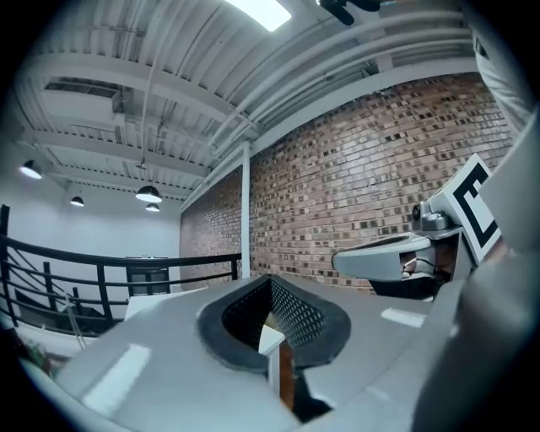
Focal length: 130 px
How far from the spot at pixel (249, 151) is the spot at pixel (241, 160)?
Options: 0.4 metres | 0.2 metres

0.4 metres

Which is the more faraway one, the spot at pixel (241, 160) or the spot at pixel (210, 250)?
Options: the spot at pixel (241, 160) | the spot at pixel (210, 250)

the spot at pixel (210, 250)

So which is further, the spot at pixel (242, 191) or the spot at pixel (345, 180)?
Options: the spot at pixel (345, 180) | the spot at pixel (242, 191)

the spot at pixel (242, 191)

